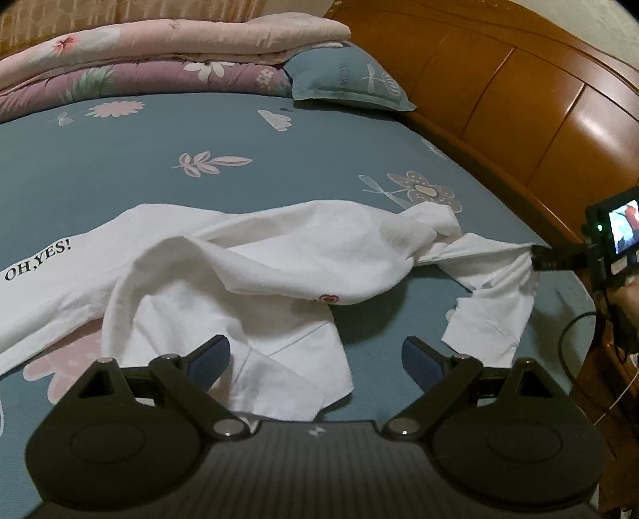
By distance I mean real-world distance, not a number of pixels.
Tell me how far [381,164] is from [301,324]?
0.465m

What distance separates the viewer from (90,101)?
20.27 inches

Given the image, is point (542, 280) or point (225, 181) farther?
point (542, 280)

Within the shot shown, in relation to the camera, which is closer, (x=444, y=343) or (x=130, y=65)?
(x=444, y=343)

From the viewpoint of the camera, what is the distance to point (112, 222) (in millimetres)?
268

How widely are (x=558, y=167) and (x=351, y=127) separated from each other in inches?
22.38

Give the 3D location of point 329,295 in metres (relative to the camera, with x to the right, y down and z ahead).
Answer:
(0.009, 0.018, 0.206)

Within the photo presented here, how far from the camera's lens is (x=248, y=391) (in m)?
0.155

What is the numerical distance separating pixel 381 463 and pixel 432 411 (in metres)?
0.024

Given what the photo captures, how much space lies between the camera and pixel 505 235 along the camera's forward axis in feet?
1.730

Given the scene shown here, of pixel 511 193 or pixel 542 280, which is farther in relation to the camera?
pixel 511 193

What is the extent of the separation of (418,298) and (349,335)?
11.0cm

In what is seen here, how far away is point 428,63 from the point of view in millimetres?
802

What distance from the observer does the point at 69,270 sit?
211mm

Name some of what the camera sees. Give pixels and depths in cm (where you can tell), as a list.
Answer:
- white shirt [248, 272]: 18.1 cm
- blue pillow [347, 79]: 74.6 cm
- glossy wooden headboard [519, 100]: 58.1 cm
- blue-green bed sheet [200, 131]: 48.2 cm
- black cable [560, 345]

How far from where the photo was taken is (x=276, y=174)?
1.406ft

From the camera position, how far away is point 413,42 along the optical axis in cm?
83.4

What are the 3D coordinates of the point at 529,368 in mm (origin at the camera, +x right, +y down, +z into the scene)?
(69, 32, 73)
